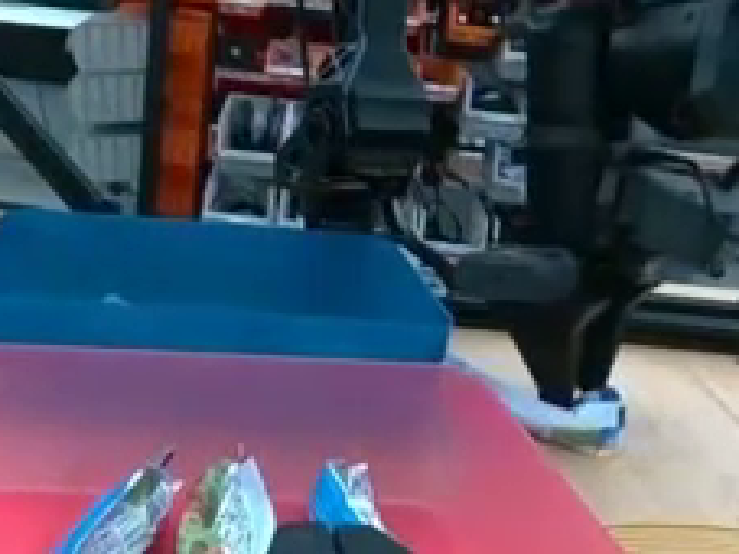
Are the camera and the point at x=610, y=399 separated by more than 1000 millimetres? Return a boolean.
False
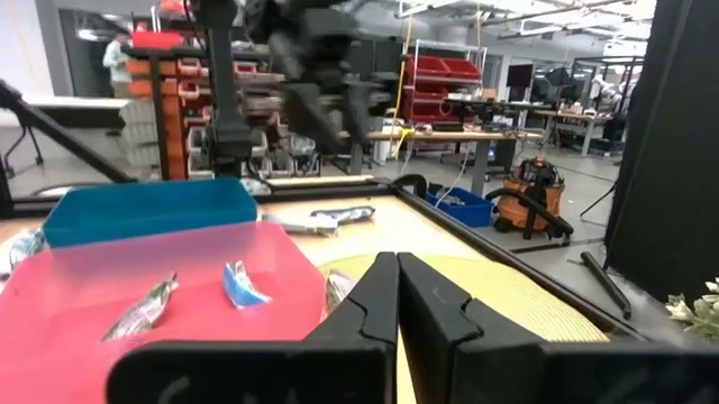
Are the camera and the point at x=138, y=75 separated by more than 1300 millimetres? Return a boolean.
True
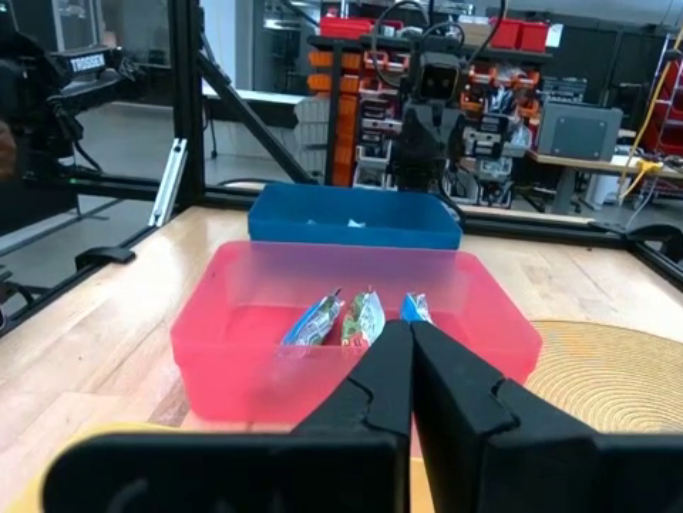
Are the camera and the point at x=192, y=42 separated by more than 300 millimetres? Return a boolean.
True
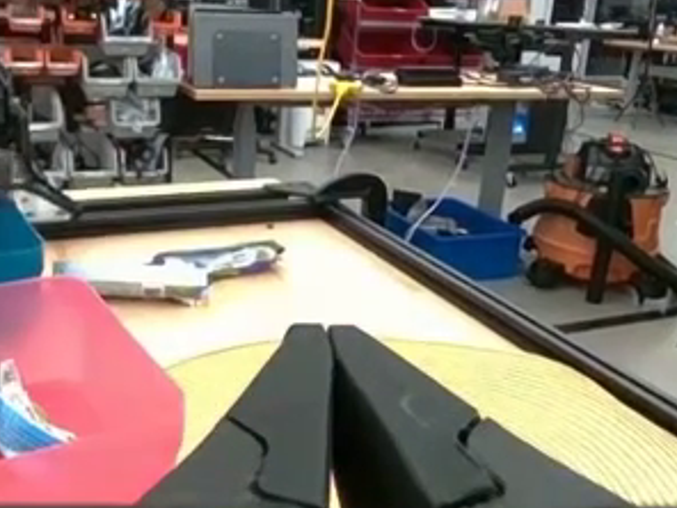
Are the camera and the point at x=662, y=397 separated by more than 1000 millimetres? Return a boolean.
False
